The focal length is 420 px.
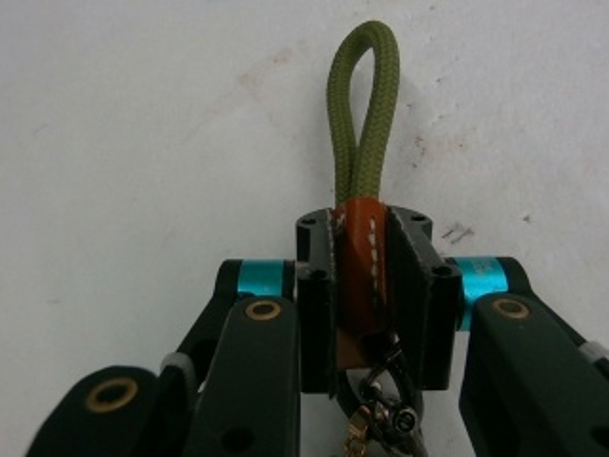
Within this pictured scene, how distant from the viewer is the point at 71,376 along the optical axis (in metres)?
0.127

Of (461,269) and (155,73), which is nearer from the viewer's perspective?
(461,269)

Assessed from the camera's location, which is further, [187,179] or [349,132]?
[187,179]

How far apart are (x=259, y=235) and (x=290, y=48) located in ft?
0.261

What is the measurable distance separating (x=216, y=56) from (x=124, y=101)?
0.041m

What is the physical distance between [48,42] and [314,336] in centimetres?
19.4

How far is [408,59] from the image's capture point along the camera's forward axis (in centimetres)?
15.2

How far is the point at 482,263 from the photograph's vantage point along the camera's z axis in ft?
0.267

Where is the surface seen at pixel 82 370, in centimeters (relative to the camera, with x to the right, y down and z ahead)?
(-6.7, 4.3, 12.7)

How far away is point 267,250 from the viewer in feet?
0.433

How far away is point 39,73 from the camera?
0.602ft

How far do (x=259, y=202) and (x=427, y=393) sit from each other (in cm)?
7.9

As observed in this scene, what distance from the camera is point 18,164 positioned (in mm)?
165

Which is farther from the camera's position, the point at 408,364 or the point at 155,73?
the point at 155,73

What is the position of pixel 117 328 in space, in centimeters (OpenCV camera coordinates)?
(-5.8, 3.1, 13.1)

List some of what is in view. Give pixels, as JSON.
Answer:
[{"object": "olive cord keychain", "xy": [362, 172]}]

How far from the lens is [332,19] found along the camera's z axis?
0.545ft

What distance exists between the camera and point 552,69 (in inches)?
5.49
